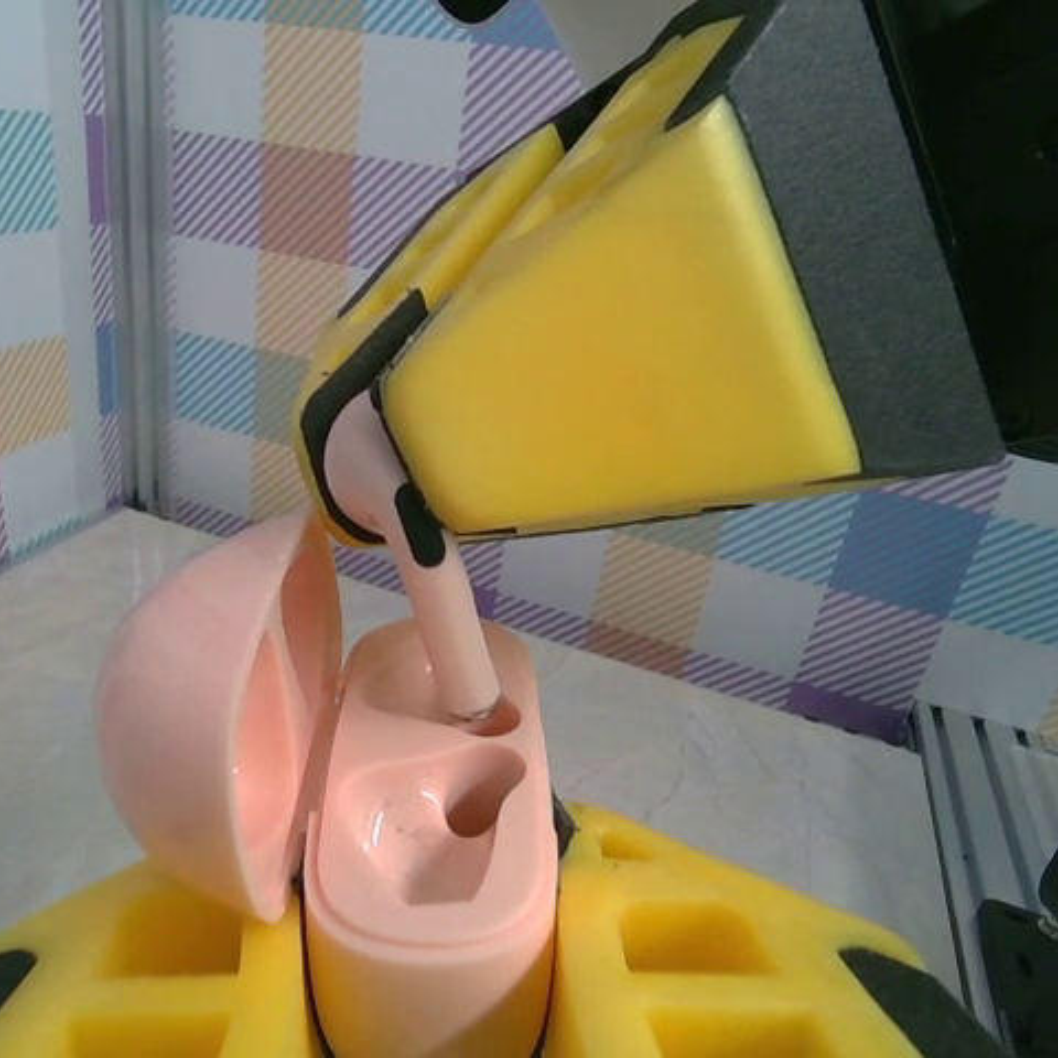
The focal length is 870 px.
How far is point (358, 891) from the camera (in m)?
0.065
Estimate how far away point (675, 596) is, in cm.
73.4
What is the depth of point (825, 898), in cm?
49.1
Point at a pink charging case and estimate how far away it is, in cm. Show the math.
Location: (424, 884)
Edges: (169, 575), (549, 974)
Size in pixels = √((549 − 169)² + (974 − 575)²) = 551 px
Physical size ≈ 4.4 cm
Depth = focal length × physical size ÷ size in pixels = 870 × 4.4 ÷ 551 = 6.9 cm
